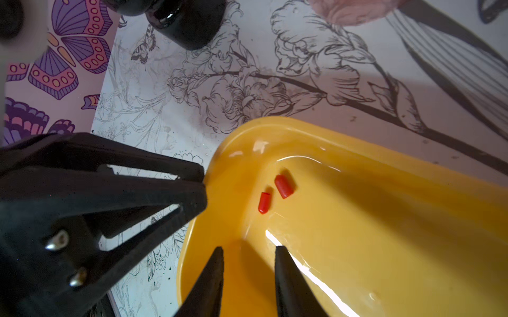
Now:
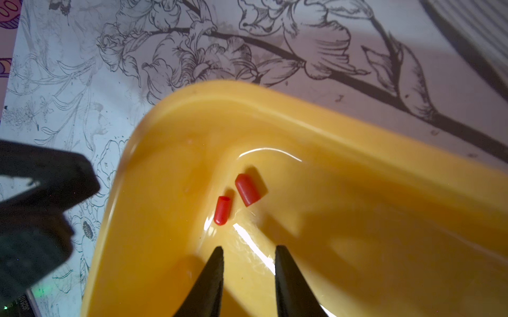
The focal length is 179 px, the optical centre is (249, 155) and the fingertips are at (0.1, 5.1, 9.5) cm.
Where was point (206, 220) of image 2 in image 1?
[252, 211]
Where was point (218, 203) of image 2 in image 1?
[261, 197]
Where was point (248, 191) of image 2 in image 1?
[284, 188]
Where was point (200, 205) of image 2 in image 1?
[249, 199]
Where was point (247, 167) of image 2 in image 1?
[282, 169]
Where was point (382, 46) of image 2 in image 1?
[383, 81]
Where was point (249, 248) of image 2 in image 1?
[284, 231]
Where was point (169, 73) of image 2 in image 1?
[223, 103]
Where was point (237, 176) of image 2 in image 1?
[275, 177]
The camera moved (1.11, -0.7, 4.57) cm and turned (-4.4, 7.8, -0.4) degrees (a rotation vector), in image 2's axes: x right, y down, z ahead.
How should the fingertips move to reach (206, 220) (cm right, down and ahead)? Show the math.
In image 1: (252, 211)
Lens distortion: small
Corrected for the turn = (252, 211) rotated by (4.4, -7.8, 0.4) degrees = (227, 196)
Parallax in y = 196 − 220 = -24 px
Pixels from centre = 196 − 155 = 41 px
Depth = (focal length × move down − pixels from centre × move ahead) / parallax = (179 × (-0.7) − 41 × 4.57) / (-24) = (-125.3 − 187.37) / (-24) = -312.67 / (-24) = 13.0 cm
Right of the camera ≈ -3.2 cm
Down from the camera ≈ 4.4 cm
Offset = (right, down, depth) − fingertips = (-3.2, 4.4, 13.0) − (0.1, 5.1, 9.5) = (-3.3, -0.7, 3.5) cm
Would the fingertips close on that exact spot? no
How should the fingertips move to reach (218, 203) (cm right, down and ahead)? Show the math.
In image 1: (261, 197)
Lens distortion: small
Corrected for the turn = (261, 197) rotated by (4.4, -7.8, 0.4) degrees = (236, 183)
Parallax in y = 183 − 203 = -20 px
Pixels from centre = 183 − 155 = 28 px
Depth = (focal length × move down − pixels from centre × move ahead) / parallax = (179 × (-0.7) − 28 × 4.57) / (-20) = (-125.3 − 127.96) / (-20) = -253.26 / (-20) = 12.7 cm
Right of the camera ≈ -2.2 cm
Down from the camera ≈ 3.2 cm
Offset = (right, down, depth) − fingertips = (-2.2, 3.2, 12.7) − (0.1, 5.1, 9.5) = (-2.3, -1.9, 3.2) cm
Would the fingertips close on that exact spot? no
